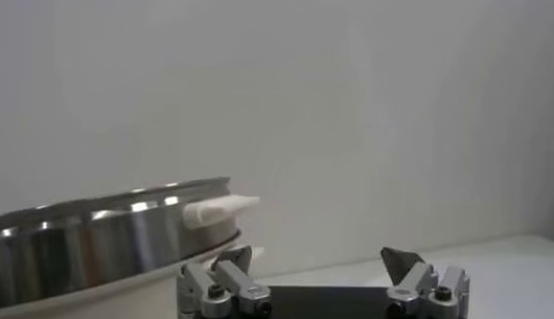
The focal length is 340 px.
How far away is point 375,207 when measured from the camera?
0.710 m

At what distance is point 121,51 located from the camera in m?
0.758

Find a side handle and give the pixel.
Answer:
(220,208)

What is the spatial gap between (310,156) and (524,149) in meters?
0.444

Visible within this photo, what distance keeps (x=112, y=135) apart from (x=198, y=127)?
18.7cm

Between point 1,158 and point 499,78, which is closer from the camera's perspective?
point 499,78

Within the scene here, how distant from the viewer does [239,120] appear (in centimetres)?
75.1

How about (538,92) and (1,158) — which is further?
(1,158)

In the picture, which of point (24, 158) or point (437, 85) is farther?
point (24, 158)

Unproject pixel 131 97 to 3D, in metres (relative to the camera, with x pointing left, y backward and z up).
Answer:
(0.311, -0.762, 0.131)

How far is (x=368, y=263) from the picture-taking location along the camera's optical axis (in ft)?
2.313

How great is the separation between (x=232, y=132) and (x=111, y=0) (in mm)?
373

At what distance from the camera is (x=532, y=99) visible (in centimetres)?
66.9

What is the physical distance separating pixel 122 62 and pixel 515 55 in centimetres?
82.2

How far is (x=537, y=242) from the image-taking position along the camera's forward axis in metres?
0.596

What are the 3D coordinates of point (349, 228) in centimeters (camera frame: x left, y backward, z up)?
(-15.6, -71.6, -14.7)

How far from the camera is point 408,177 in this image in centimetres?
70.1

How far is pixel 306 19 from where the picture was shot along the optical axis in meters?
0.719
